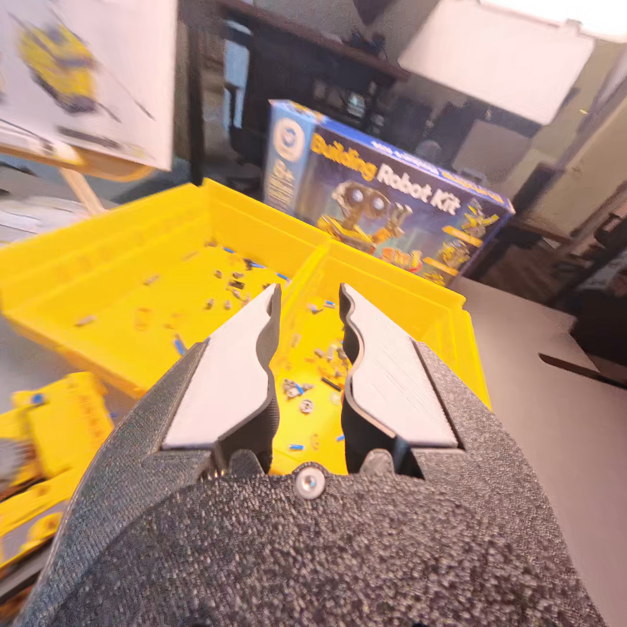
[INFO] depth order the spot at (604, 278) vs the spot at (34, 593) - farther: the spot at (604, 278)
[INFO] nearest pick (the spot at (500, 94), the spot at (542, 373)): the spot at (500, 94)
[INFO] the spot at (393, 261) distance from lens: 0.386 meters
[INFO] distance from camera to the spot at (473, 204): 0.307 meters
[INFO] the spot at (17, 206) depth value: 0.357 meters
